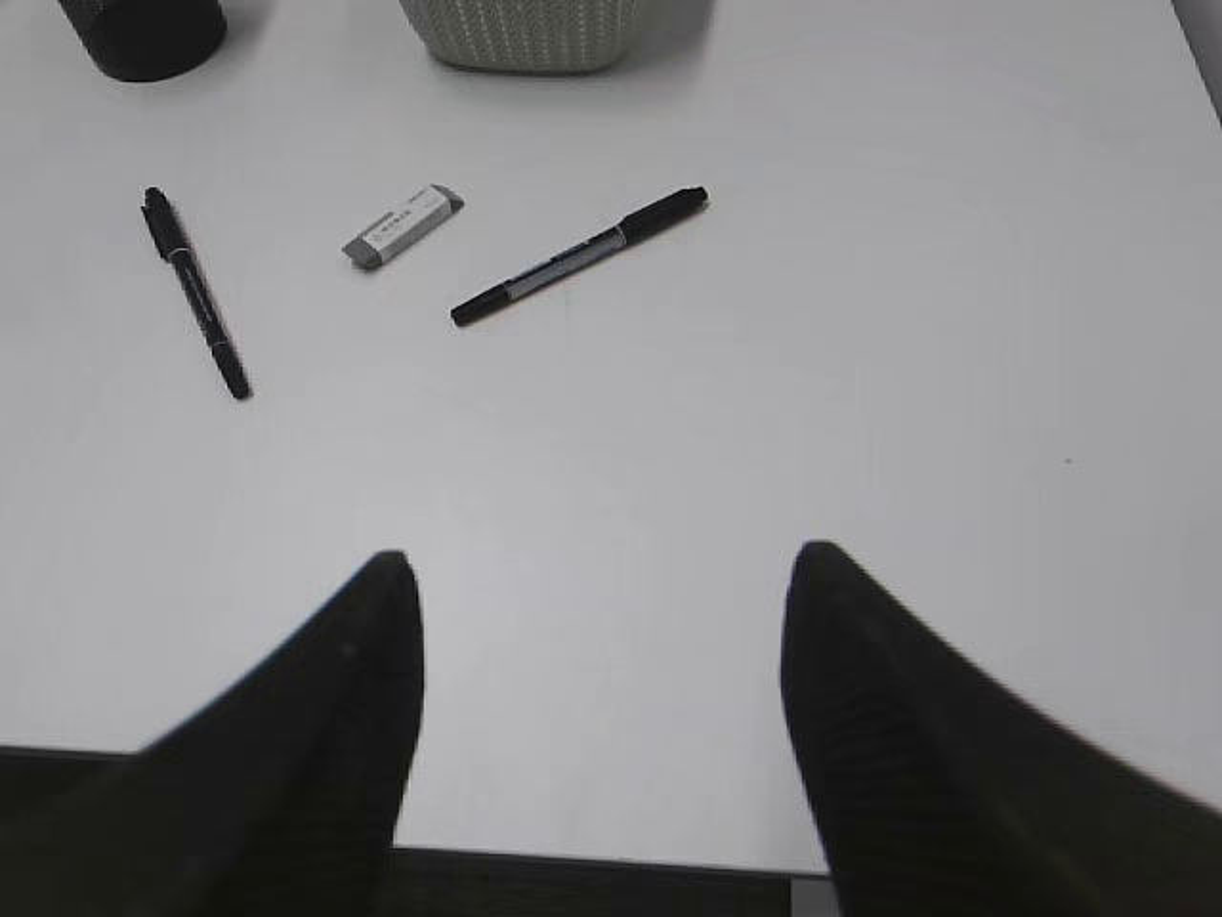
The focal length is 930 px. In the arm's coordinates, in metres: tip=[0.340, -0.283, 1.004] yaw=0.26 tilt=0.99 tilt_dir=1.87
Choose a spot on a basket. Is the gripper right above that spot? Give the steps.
Basket: pixel (527, 37)
Spot straight below the gripper: (643, 862)
Gap right in the picture ≈ -0.044 m
Gap up in the picture ≈ 0.388 m
Picture right, in the arm's axes = (cos(yaw), sin(yaw)) = (cos(0.26), sin(0.26)) = (0.966, 0.257)
Picture up, in the arm's axes = (-sin(yaw), cos(yaw)) = (-0.257, 0.966)
Move = gap right × picture right + gap up × picture up = -0.044 × (0.966, 0.257) + 0.388 × (-0.257, 0.966) = (-0.142, 0.363) m
Target = tip + move = (0.340, -0.283) + (-0.142, 0.363) = (0.198, 0.080) m
Length of the move = √((-0.142)² + 0.363²) = 0.390 m
Lined up (within 0.02 m)? 0.390 ≥ 0.02, so no
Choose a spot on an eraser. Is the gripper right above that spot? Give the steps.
Eraser: pixel (401, 228)
Spot straight below the gripper: (643, 862)
Gap right in the picture ≈ -0.103 m
Gap up in the picture ≈ 0.277 m
Picture right, in the arm's axes = (cos(yaw), sin(yaw)) = (cos(0.26), sin(0.26)) = (0.966, 0.257)
Picture up, in the arm's axes = (-sin(yaw), cos(yaw)) = (-0.257, 0.966)
Move = gap right × picture right + gap up × picture up = -0.103 × (0.966, 0.257) + 0.277 × (-0.257, 0.966) = (-0.171, 0.241) m
Target = tip + move = (0.340, -0.283) + (-0.171, 0.241) = (0.169, -0.042) m
Length of the move = √((-0.171)² + 0.241²) = 0.296 m
Lined up (within 0.02 m)? 0.296 ≥ 0.02, so no
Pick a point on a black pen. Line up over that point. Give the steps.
Black pen: pixel (684, 201)
Spot straight below the gripper: (643, 862)
Gap right in the picture ≈ 0.032 m
Gap up in the picture ≈ 0.288 m
Picture right, in the arm's axes = (cos(yaw), sin(yaw)) = (cos(0.26), sin(0.26)) = (0.966, 0.257)
Picture up, in the arm's axes = (-sin(yaw), cos(yaw)) = (-0.257, 0.966)
Move = gap right × picture right + gap up × picture up = 0.032 × (0.966, 0.257) + 0.288 × (-0.257, 0.966) = (-0.043, 0.286) m
Target = tip + move = (0.340, -0.283) + (-0.043, 0.286) = (0.297, 0.003) m
Length of the move = √((-0.043)² + 0.286²) = 0.289 m
Lined up before moving (within 0.02 m)? 0.289 ≥ 0.02, so no
